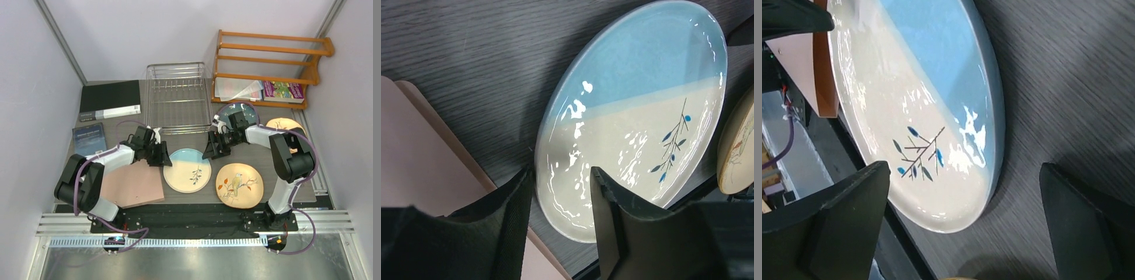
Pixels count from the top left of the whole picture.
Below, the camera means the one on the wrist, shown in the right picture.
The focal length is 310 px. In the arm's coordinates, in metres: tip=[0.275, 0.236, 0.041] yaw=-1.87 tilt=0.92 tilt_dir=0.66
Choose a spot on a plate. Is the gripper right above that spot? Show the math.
Plate: at (896, 75)
Going straight down, the gripper lands at: (992, 155)
Error right in the image ≈ -0.097 m
Error up in the image ≈ 0.025 m
Image right, in the arm's axes = (cos(yaw), sin(yaw)) = (cos(-1.87), sin(-1.87)) = (-0.295, -0.956)
Image up, in the arm's axes = (-sin(yaw), cos(yaw)) = (0.956, -0.295)
Move = error right * image right + error up * image up = -0.097 * (-0.295, -0.956) + 0.025 * (0.956, -0.295) = (0.053, 0.085) m
New position = tip + move = (0.275, 0.236) + (0.053, 0.085) = (0.328, 0.321) m
Length of the move = sqrt(0.053^2 + 0.085^2) = 0.100 m
Lined up (within 0.02 m)? 0.100 >= 0.02, so no
